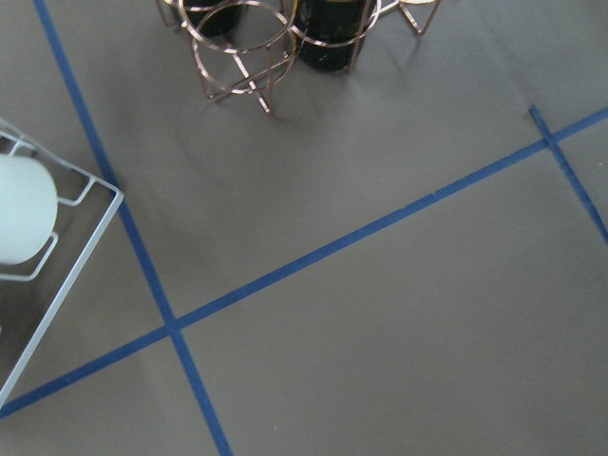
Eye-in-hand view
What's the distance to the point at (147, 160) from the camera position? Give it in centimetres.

41.3 cm.

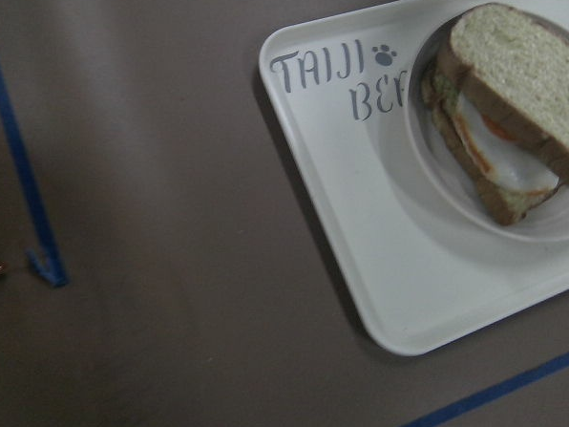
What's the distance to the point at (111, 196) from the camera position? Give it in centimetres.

31.1 cm.

